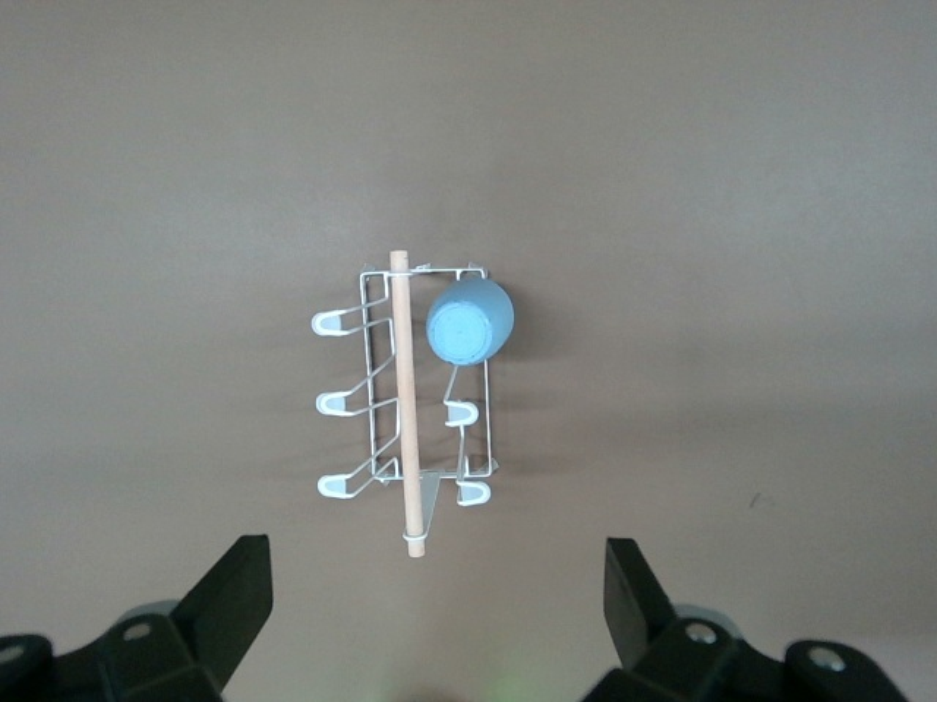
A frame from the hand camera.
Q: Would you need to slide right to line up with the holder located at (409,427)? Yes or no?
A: No
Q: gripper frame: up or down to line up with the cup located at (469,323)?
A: Move the gripper up.
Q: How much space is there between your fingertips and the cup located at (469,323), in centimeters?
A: Close to 30.3 centimeters.
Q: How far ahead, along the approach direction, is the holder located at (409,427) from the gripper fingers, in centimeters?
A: 28.7 centimeters or so.
